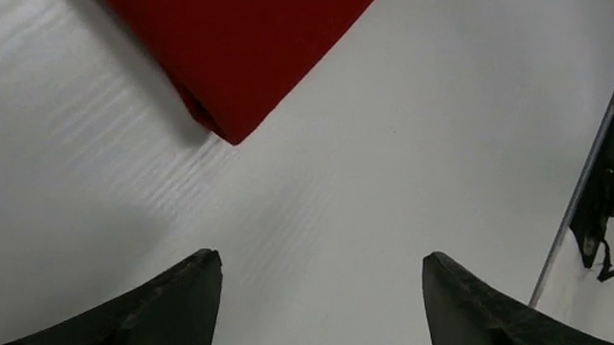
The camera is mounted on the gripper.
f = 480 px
In the gripper's forward direction, the gap from the tips to the chipped white board located at (439, 131) measures fifteen centimetres.
Taken left-right from the claw, the chipped white board located at (439, 131) is located seven centimetres to the right.
